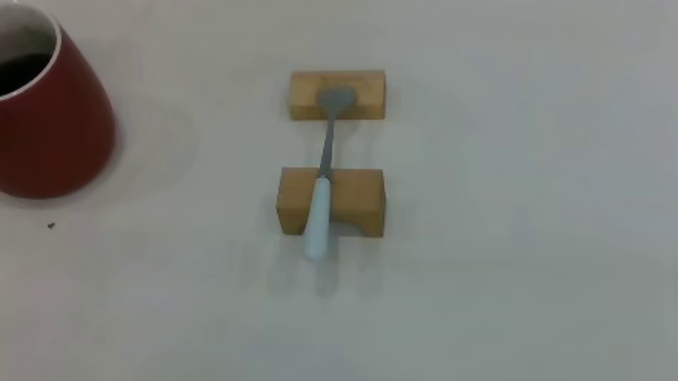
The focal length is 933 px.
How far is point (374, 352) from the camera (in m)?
0.520
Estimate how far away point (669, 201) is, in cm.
55.8
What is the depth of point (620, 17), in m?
0.630
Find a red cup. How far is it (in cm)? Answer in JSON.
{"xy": [25, 105], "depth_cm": 52.0}
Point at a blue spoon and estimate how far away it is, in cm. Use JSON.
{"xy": [323, 183], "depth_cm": 53.2}
